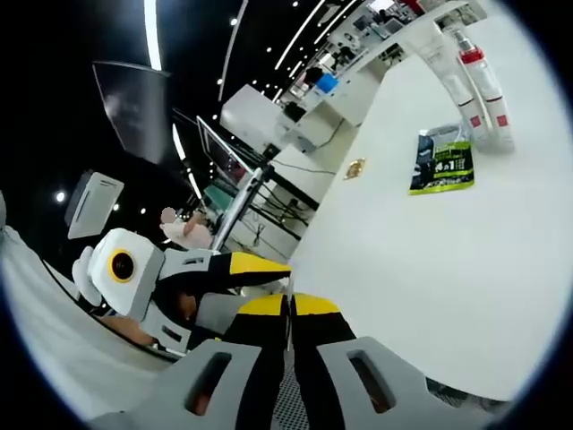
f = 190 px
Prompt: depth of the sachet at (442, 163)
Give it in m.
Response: About 0.209 m

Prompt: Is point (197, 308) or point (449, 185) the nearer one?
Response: Point (197, 308)

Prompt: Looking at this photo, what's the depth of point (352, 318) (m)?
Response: About 0.214 m

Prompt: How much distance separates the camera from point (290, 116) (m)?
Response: About 3.468 m

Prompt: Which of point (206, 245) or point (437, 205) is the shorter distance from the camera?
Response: Point (437, 205)

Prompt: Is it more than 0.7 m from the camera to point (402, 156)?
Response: No

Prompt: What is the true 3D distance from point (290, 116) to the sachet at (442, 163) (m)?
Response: About 3.745 m

